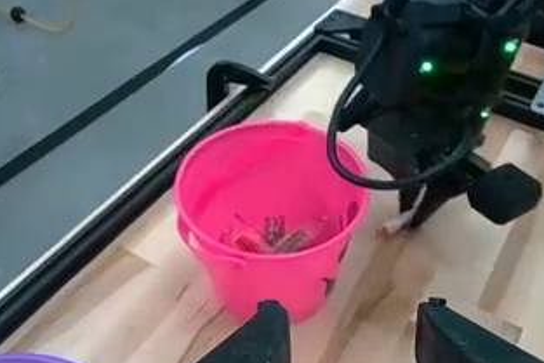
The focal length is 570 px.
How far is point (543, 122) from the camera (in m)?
0.655
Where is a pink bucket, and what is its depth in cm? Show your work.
Location: (258, 176)
Edges: (222, 130), (326, 299)
Span in the image = √((326 − 222)² + (299 − 130)²) = 198 px
True span ≈ 16.0 cm
Distance = focal length × true span / span in the image = 570 × 16.0 / 198 = 46.1 cm
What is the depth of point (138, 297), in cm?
48.6
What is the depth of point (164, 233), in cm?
53.3
